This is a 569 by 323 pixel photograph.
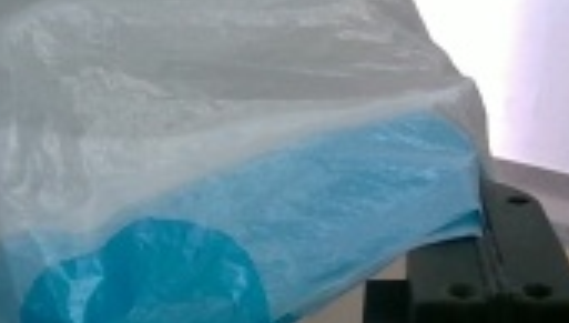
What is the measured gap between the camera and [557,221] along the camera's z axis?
1757mm

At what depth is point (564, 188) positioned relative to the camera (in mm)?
1803

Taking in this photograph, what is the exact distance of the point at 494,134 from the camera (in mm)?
1908

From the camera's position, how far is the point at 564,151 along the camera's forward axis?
5.921 ft

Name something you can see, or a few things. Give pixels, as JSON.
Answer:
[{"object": "blue band", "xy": [204, 251]}]
